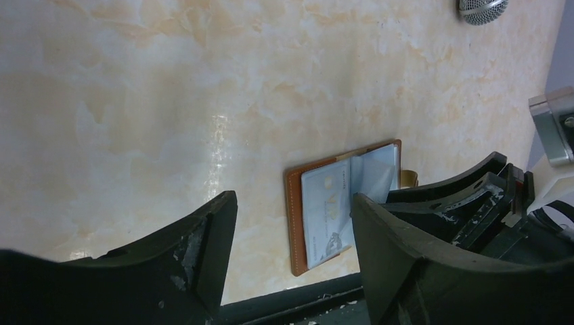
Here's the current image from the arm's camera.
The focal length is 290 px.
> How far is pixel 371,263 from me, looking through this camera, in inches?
About 4.3 in
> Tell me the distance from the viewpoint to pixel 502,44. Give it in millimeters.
About 462 mm
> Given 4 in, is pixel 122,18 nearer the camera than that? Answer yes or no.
No
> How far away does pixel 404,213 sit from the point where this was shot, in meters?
About 0.225 m
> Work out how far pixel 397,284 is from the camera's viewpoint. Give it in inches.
About 3.2 in
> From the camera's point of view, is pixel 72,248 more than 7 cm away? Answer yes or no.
Yes
